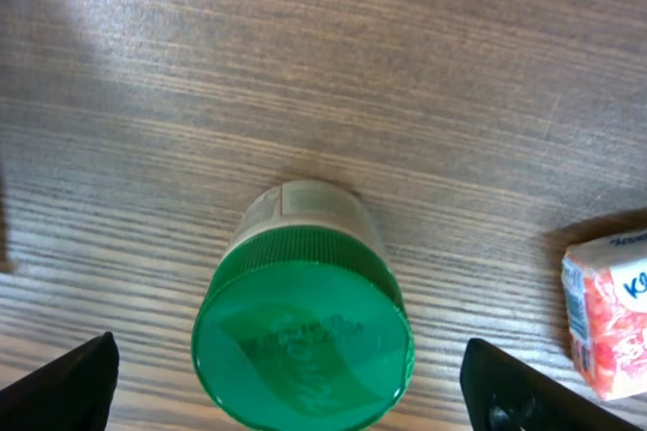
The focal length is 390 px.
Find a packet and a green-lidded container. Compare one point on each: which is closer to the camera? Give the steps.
Packet: at (619, 268), depth ≈ 16.0 cm
Green-lidded container: at (305, 352), depth ≈ 11.1 cm
Depths: 11.1 < 16.0
Closer: green-lidded container
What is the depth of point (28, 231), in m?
0.20
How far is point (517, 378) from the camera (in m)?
0.07
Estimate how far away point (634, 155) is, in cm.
16.6
